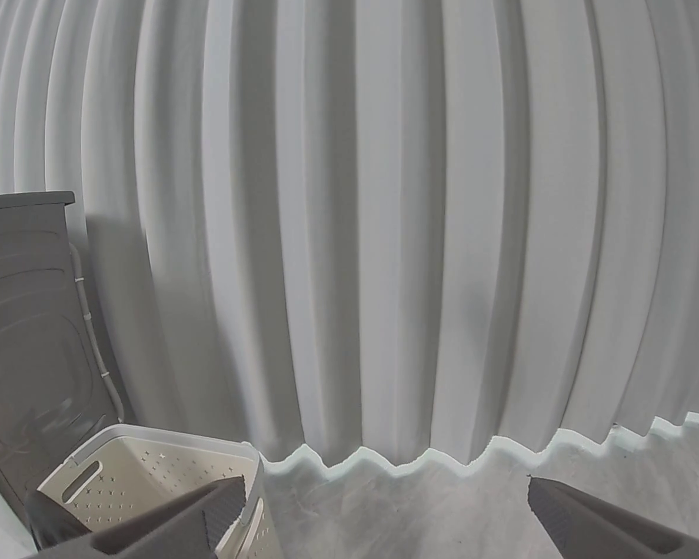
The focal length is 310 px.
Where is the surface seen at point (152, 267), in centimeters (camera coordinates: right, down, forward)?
(-49.5, -4.3, 70.9)

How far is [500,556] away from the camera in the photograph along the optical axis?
17.59 inches

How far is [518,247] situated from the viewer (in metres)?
0.666

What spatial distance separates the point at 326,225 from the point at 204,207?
0.349m

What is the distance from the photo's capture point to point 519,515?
54.4 cm

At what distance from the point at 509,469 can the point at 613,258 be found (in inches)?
26.32

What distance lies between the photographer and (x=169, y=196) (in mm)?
712

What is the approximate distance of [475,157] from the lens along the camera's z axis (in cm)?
62.4

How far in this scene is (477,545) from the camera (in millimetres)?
490

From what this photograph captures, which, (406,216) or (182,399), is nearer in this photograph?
(406,216)

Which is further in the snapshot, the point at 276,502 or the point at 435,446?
the point at 435,446

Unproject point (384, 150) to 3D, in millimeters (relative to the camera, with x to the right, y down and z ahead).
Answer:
(71, -281, 646)

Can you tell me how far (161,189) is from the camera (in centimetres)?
69.8

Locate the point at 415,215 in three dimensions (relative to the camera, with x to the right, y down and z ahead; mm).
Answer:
(138, -139, 647)

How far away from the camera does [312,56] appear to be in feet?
1.947

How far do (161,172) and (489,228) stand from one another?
780 mm

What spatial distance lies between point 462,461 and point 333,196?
77.8cm

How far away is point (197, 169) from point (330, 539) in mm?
967

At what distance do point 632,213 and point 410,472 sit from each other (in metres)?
0.943

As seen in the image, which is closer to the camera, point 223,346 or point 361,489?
point 361,489

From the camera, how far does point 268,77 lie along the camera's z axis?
66.5 centimetres
